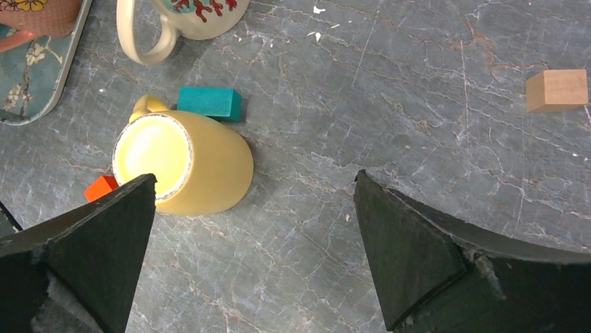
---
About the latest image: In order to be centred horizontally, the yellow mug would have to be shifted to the right.
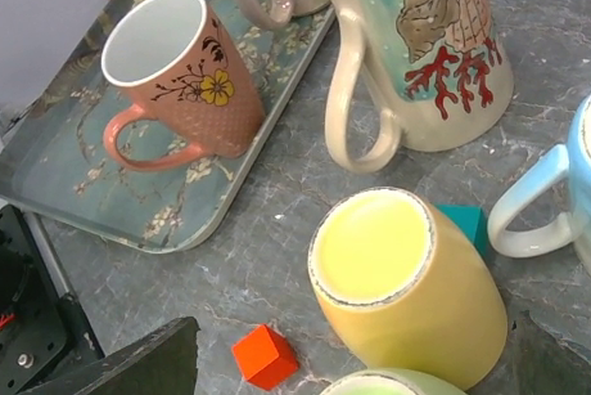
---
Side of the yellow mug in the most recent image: right.
